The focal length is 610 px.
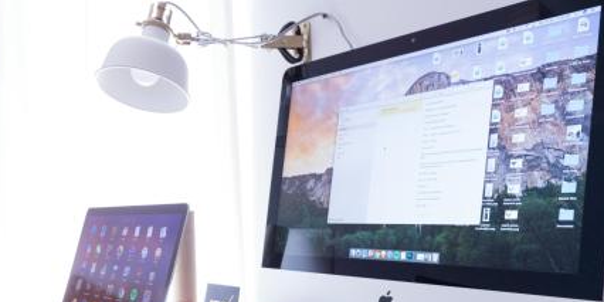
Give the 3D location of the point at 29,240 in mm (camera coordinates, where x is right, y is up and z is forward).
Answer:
(-590, -193, 1339)

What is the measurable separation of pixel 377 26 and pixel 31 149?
792 millimetres

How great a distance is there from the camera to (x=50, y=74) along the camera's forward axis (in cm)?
139

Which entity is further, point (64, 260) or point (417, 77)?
point (64, 260)

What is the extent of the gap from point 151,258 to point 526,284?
0.63 metres

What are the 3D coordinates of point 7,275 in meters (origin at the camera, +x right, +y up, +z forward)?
(-0.62, -0.26, 1.31)

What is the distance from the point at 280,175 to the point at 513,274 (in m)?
0.46

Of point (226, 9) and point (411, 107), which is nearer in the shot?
point (411, 107)

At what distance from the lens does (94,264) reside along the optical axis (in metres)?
1.18

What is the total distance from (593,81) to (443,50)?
216 millimetres

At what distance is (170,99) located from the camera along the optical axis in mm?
1214

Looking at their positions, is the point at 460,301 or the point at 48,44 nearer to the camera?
the point at 460,301

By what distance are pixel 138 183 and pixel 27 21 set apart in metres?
0.43

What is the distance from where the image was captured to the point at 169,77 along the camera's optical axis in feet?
3.51

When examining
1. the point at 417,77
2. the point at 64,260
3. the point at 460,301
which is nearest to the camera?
the point at 460,301

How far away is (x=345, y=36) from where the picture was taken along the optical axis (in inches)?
49.7

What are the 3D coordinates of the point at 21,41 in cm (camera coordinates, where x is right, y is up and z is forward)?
(-61, 24, 137)

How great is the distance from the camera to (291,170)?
1.01 metres

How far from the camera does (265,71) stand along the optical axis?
1.49m

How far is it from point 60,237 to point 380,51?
0.87 metres

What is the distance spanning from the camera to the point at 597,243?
60 cm

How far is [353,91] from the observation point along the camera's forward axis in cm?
92

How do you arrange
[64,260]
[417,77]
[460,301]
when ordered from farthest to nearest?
[64,260], [417,77], [460,301]
